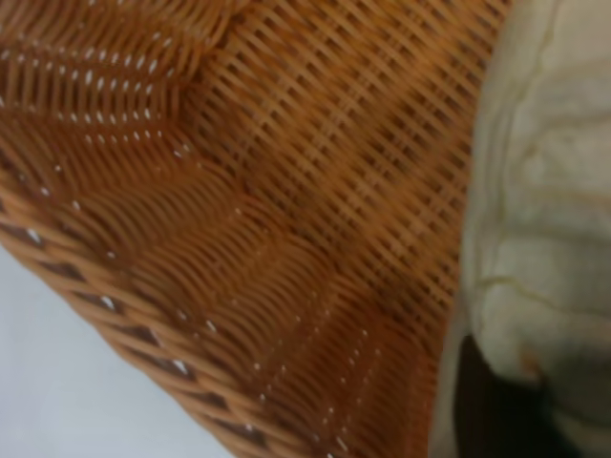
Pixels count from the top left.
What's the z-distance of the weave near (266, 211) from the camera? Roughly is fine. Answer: 9 inches
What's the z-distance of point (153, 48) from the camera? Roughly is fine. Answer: 8 inches
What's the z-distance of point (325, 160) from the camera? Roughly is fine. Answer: 9 inches
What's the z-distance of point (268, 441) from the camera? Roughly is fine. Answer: 6 inches
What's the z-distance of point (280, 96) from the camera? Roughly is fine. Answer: 9 inches
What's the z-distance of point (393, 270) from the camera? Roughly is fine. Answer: 9 inches
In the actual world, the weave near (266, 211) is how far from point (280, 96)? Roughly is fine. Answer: 2 inches
